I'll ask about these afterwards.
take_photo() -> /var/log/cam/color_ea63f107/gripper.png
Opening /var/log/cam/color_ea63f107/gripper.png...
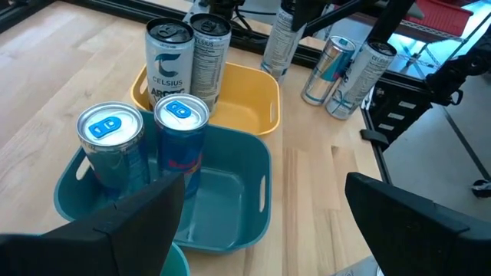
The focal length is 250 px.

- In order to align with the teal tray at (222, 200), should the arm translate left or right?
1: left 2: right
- 1
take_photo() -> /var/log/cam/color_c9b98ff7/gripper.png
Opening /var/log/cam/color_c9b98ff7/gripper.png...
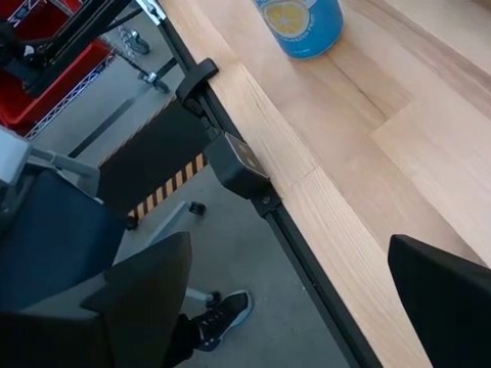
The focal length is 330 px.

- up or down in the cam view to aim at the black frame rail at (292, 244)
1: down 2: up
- 1
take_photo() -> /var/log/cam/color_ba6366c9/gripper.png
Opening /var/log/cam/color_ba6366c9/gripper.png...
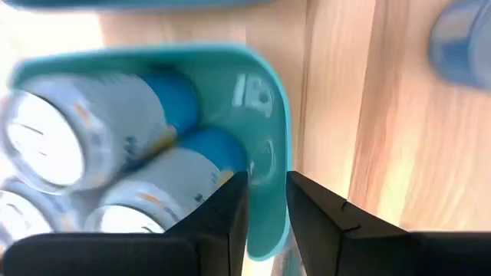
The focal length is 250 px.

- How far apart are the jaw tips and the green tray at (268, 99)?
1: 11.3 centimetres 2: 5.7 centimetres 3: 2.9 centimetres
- 1
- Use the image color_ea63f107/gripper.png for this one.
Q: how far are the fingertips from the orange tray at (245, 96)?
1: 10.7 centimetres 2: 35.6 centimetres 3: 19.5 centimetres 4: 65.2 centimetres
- 2
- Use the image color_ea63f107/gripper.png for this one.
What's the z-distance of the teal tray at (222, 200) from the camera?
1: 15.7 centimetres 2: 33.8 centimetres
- 2
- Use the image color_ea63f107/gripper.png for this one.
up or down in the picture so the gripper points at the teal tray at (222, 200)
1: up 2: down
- 2
